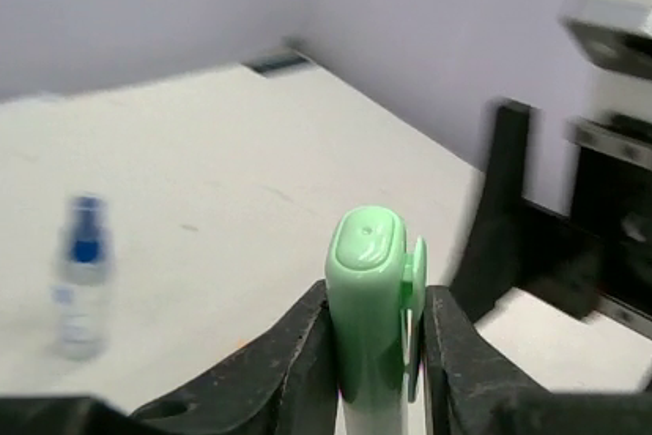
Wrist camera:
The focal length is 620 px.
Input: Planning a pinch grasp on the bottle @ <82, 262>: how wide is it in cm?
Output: 3.0 cm
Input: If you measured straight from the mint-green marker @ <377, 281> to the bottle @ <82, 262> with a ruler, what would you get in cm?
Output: 32.0 cm
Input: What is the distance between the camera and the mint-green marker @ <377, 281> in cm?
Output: 11.7 cm
